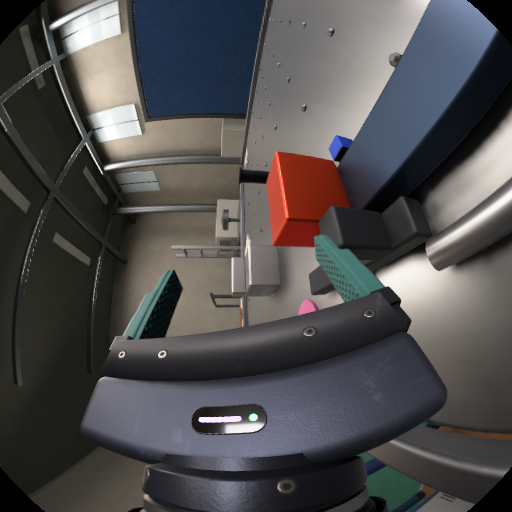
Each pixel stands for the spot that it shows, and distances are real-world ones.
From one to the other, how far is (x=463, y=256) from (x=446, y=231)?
0.022 m

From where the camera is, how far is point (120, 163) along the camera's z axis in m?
4.016

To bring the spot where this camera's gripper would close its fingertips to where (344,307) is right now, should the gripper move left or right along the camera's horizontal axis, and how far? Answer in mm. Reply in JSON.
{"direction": "right", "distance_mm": 39}

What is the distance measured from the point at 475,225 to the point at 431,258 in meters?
0.046

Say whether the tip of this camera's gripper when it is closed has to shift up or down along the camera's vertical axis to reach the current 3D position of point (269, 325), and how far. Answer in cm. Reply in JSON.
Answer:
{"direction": "down", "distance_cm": 1.7}

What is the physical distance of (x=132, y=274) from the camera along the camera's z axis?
5.852 m

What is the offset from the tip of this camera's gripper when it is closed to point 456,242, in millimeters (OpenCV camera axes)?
(143, -15, -67)

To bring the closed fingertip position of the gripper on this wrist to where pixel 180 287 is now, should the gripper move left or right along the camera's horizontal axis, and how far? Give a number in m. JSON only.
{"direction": "left", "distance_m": 0.052}

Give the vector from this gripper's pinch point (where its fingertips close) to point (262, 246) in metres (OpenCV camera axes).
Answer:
(0.030, -0.038, 0.507)

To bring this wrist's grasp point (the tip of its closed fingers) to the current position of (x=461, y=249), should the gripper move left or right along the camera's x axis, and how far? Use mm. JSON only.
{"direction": "right", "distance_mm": 146}

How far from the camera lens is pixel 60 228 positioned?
297.2cm

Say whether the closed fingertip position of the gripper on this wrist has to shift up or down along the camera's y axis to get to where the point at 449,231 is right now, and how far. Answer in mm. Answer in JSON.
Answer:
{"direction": "up", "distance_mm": 23}

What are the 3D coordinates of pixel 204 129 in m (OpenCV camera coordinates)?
(-1.196, -2.937, 3.897)

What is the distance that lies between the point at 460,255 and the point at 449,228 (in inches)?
0.82

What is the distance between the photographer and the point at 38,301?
2.203 m

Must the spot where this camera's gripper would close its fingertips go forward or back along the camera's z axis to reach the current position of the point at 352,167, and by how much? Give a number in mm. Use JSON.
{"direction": "forward", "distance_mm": 37}

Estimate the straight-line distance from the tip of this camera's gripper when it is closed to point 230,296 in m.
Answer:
2.446

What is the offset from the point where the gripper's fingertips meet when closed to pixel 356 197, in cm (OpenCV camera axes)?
(11.6, -6.8, 3.6)

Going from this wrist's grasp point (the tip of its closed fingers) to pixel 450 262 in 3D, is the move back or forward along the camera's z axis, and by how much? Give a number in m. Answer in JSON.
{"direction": "back", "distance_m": 0.057}

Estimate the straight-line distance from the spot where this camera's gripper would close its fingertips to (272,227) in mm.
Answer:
91
